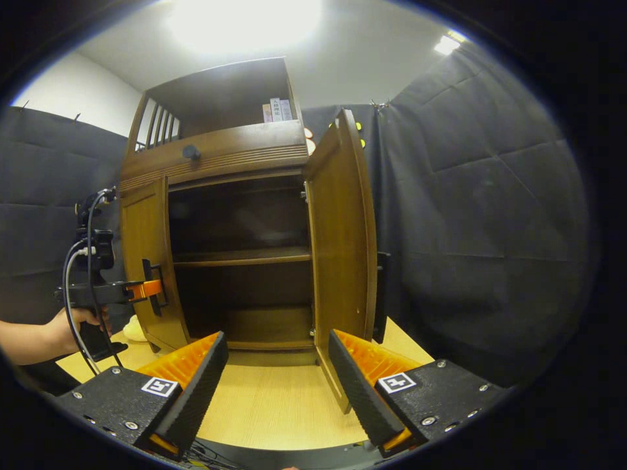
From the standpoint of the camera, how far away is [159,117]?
0.574m

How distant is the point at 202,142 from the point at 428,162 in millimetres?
872

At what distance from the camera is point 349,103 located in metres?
1.186

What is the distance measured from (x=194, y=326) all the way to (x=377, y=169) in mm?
1270

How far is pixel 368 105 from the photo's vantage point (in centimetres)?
116.2

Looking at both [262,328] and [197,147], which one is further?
[262,328]

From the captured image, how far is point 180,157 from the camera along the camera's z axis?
1.434 ft

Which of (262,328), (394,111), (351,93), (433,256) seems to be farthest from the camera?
(351,93)

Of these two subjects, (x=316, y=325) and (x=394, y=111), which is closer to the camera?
(x=316, y=325)

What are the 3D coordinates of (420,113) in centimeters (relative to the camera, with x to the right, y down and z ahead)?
(55.0, -65.3, 75.6)

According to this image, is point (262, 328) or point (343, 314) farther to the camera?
point (262, 328)

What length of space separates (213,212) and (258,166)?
0.436 m

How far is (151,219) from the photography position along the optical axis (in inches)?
13.46

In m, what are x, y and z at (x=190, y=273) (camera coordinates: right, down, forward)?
(-0.526, 0.189, 0.782)

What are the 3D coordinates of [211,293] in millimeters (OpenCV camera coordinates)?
(-437, 294, 810)

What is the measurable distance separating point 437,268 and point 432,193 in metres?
0.344

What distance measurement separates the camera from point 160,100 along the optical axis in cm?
54.1

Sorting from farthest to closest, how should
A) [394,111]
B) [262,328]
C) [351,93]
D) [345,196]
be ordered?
[351,93]
[394,111]
[262,328]
[345,196]

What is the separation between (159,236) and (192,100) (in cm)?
77.8

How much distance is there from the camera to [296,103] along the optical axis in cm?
48.8

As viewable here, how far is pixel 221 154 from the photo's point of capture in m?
0.450

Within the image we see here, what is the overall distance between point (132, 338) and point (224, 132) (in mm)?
892

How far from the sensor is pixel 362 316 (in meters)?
0.214
